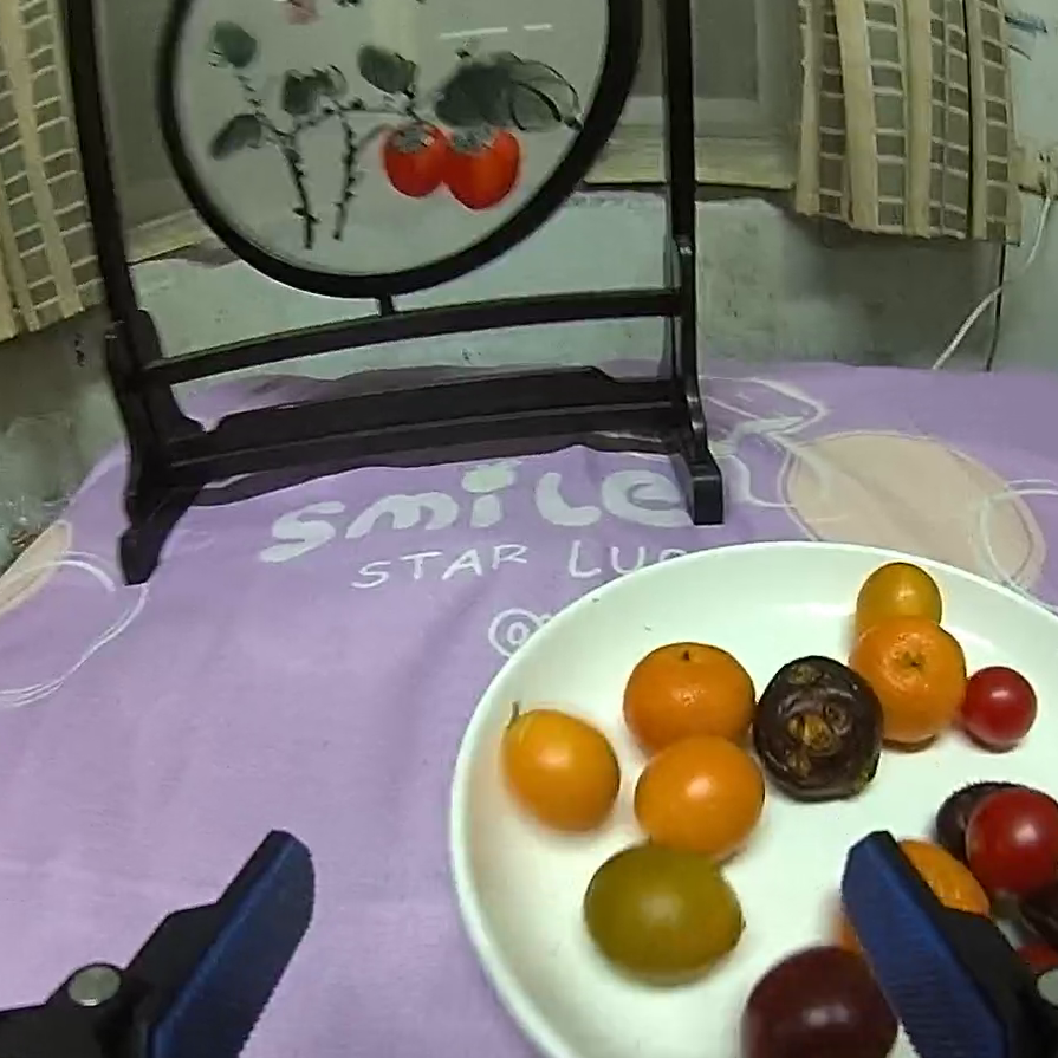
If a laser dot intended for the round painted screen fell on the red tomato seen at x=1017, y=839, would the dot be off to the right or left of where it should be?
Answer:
Right
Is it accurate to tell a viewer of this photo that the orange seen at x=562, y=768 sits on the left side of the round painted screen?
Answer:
No
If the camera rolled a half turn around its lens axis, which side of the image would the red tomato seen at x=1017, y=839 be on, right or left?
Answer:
Left
